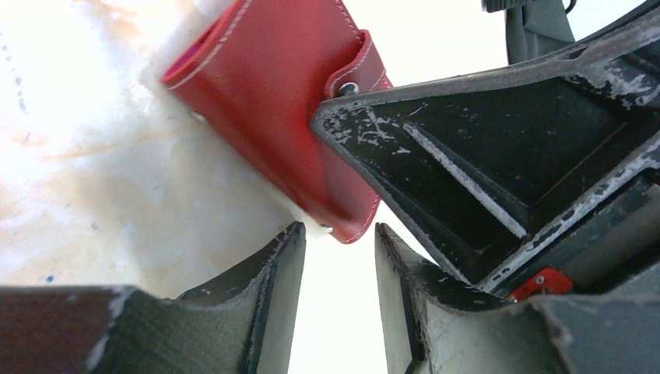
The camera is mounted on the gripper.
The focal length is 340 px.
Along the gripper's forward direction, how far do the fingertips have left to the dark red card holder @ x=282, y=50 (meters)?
0.025 meters
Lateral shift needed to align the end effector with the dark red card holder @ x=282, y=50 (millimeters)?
Left by 17 millimeters
